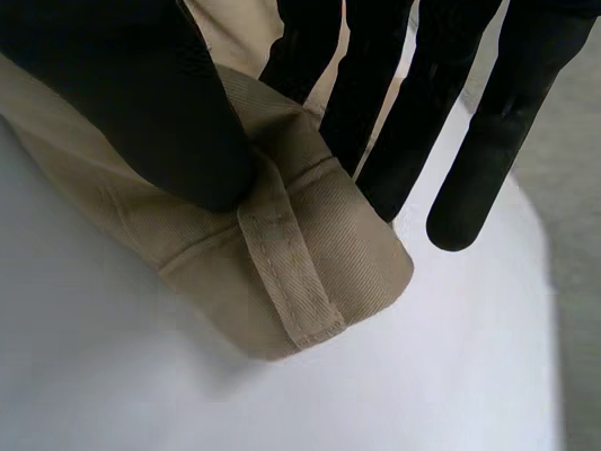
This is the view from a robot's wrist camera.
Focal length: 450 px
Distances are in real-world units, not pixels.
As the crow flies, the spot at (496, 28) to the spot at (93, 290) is 59.4 cm.
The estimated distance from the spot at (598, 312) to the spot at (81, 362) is 76.3 cm.
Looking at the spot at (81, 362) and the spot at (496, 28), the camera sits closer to the spot at (81, 362).
